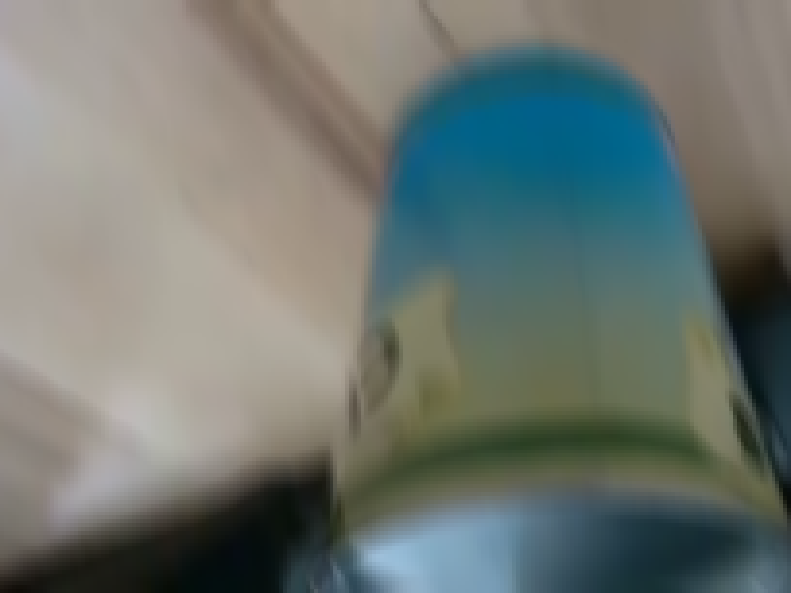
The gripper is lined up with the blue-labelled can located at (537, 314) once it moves 0.2 cm left and 3.1 cm up.
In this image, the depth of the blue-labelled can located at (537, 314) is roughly 9.3 cm.
